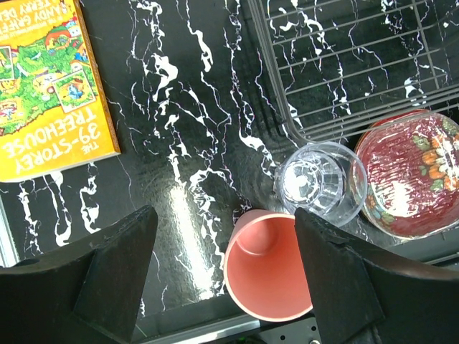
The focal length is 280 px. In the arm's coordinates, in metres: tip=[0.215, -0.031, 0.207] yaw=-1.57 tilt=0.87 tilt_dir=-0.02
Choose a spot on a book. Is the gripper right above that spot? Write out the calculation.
Book: at (56, 125)
Going straight down, the gripper lands at: (223, 191)
Offset right in the image ≈ -0.195 m
Offset up in the image ≈ 0.073 m
Image right, in the arm's axes = (cos(yaw), sin(yaw)) = (cos(-1.57), sin(-1.57)) = (0.001, -1.000)
Image up, in the arm's axes = (-sin(yaw), cos(yaw)) = (1.000, 0.001)
Move = offset right · image right + offset up · image up = -0.195 · (0.001, -1.000) + 0.073 · (1.000, 0.001) = (0.073, 0.195) m
New position = tip + move = (0.215, -0.031) + (0.073, 0.195) = (0.288, 0.164) m
Distance to move = √(0.073² + 0.195²) = 0.208 m
Lined up (within 0.02 m)? 0.208 ≥ 0.02, so no
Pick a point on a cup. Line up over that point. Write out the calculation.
Cup: at (263, 271)
Going straight down, the gripper lands at: (223, 191)
Offset right in the image ≈ 0.042 m
Offset up in the image ≈ -0.081 m
Image right, in the arm's axes = (cos(yaw), sin(yaw)) = (cos(-1.57), sin(-1.57)) = (0.001, -1.000)
Image up, in the arm's axes = (-sin(yaw), cos(yaw)) = (1.000, 0.001)
Move = offset right · image right + offset up · image up = 0.042 · (0.001, -1.000) + (-0.081) · (1.000, 0.001) = (-0.081, -0.042) m
New position = tip + move = (0.215, -0.031) + (-0.081, -0.042) = (0.134, -0.073) m
Distance to move = √((-0.081)² + (-0.042)²) = 0.091 m
Lined up already (within 0.02 m)? 0.091 ≥ 0.02, so no
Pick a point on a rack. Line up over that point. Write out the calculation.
Rack: at (353, 64)
Going straight down, the gripper lands at: (223, 191)
Offset right in the image ≈ 0.161 m
Offset up in the image ≈ 0.163 m
Image right, in the arm's axes = (cos(yaw), sin(yaw)) = (cos(-1.57), sin(-1.57)) = (0.001, -1.000)
Image up, in the arm's axes = (-sin(yaw), cos(yaw)) = (1.000, 0.001)
Move = offset right · image right + offset up · image up = 0.161 · (0.001, -1.000) + 0.163 · (1.000, 0.001) = (0.163, -0.161) m
New position = tip + move = (0.215, -0.031) + (0.163, -0.161) = (0.378, -0.192) m
Distance to move = √(0.163² + (-0.161)²) = 0.229 m
Lined up already (within 0.02 m)? 0.229 ≥ 0.02, so no
